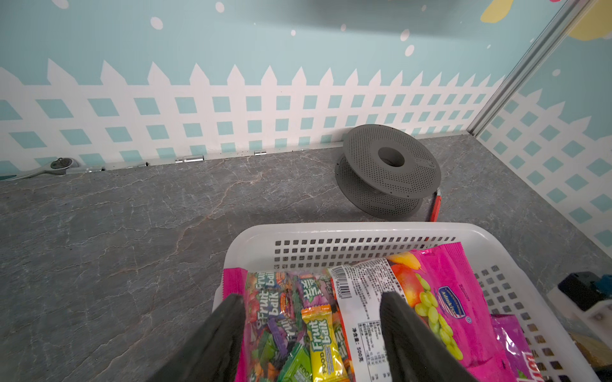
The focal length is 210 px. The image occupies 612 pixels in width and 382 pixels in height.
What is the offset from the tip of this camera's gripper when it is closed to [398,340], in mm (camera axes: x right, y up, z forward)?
(32, -2, -18)

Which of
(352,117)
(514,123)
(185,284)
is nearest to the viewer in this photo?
(185,284)

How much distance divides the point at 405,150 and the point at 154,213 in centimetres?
47.9

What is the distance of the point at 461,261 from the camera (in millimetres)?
253

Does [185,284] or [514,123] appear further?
[514,123]

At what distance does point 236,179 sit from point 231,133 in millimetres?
108

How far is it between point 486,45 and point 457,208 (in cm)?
38.4

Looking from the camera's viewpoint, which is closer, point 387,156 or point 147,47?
point 147,47

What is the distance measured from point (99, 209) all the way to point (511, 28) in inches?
35.65

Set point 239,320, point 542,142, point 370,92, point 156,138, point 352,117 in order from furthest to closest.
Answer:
point 542,142 → point 352,117 → point 370,92 → point 156,138 → point 239,320

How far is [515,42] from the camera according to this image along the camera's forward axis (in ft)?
1.755

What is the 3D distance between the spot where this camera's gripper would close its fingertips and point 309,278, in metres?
0.116

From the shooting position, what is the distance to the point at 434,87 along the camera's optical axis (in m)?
0.558

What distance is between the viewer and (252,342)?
0.546 feet

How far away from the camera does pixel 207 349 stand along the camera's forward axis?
66 millimetres

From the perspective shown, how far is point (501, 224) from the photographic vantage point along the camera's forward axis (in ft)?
1.481

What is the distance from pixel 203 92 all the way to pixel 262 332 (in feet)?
1.233

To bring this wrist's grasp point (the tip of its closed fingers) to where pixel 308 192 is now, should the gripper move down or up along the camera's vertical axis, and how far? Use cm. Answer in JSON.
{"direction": "up", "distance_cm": 3.8}

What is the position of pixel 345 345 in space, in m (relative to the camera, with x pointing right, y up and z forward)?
(0.029, -0.121, 0.172)

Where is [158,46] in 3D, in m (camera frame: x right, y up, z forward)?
(-0.226, 0.195, 0.320)

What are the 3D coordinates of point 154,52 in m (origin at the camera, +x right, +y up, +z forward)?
(-0.235, 0.188, 0.324)

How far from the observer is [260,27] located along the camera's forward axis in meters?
0.346

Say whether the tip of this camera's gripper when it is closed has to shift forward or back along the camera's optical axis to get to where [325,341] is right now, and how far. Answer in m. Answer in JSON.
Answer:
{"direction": "forward", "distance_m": 0.073}

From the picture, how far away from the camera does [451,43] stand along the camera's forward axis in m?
0.479

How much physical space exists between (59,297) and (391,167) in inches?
19.98

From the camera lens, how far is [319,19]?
14.36 inches

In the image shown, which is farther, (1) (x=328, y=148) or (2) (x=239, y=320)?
(1) (x=328, y=148)
